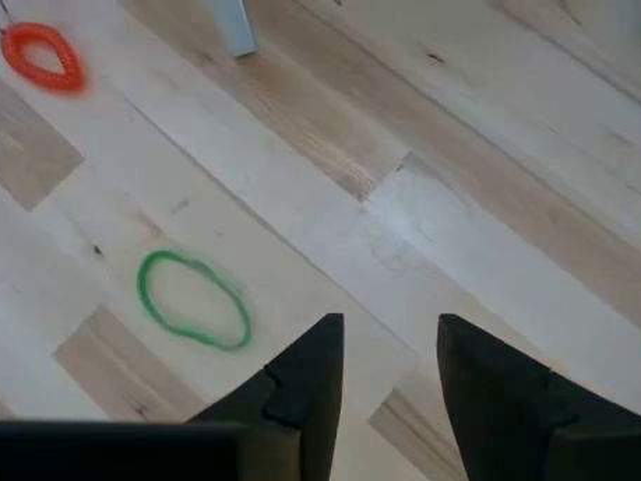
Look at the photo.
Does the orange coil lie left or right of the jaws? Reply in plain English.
The lateral correction needed for the orange coil is to the left.
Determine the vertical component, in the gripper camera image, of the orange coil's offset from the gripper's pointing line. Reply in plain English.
The gripper's vertical error to the orange coil, expressed in its own frame, is 8.7 centimetres up.
